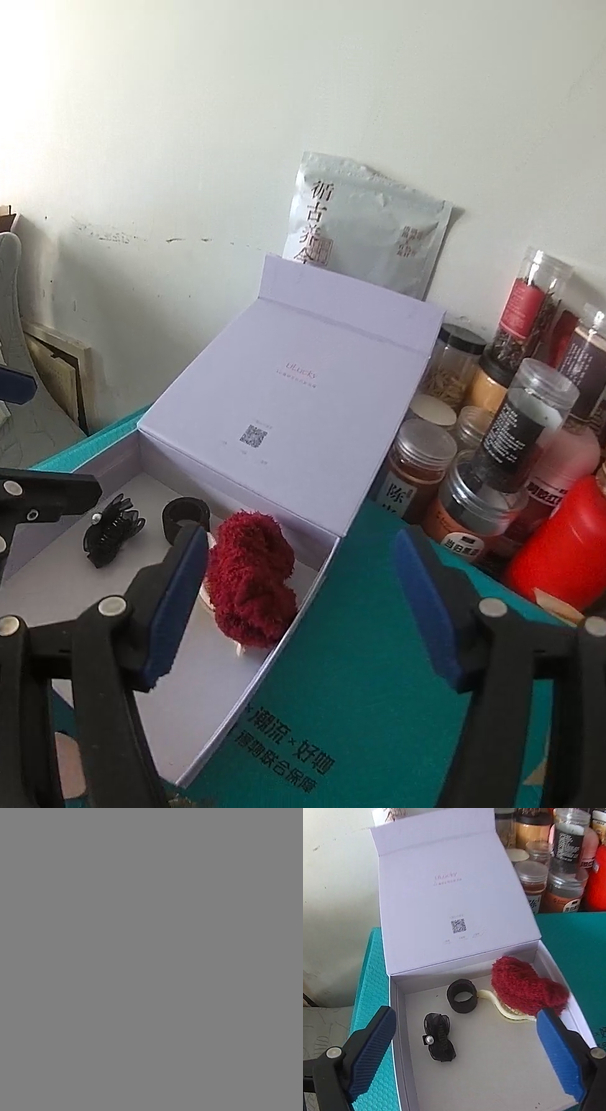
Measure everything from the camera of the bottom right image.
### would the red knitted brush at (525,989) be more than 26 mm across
yes

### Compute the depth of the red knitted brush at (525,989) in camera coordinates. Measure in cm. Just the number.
24.5

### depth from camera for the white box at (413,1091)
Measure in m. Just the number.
0.227

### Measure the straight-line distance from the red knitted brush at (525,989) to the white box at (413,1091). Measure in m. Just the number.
0.191

